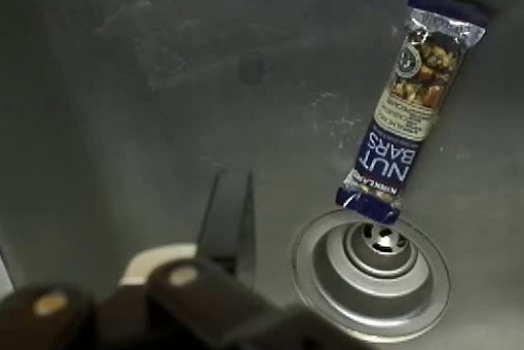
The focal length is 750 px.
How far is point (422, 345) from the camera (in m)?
0.55
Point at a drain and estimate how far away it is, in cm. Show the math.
Position in the image: (369, 267)
Edges: (294, 263), (448, 291)
Apparent size = √((448 − 294)² + (291 − 263)²) = 157 px
Physical size ≈ 11.2 cm
Distance = focal length × physical size / apparent size = 750 × 11.2 / 157 = 53.5 cm
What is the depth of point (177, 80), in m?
0.50
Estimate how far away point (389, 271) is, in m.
0.54
